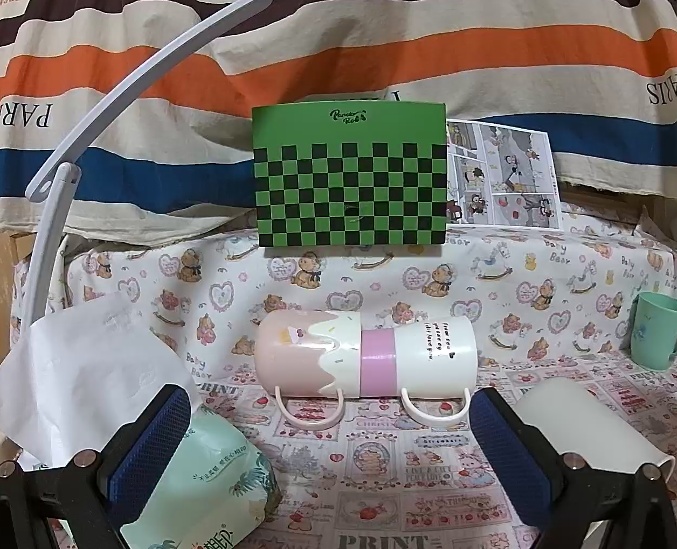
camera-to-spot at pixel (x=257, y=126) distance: 268 mm
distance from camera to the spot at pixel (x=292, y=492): 188 mm
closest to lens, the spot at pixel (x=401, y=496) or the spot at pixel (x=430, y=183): The spot at pixel (x=401, y=496)
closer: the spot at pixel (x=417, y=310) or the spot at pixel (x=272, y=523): The spot at pixel (x=272, y=523)
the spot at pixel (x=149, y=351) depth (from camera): 165 mm
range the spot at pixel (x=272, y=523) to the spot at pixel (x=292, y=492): 30 mm
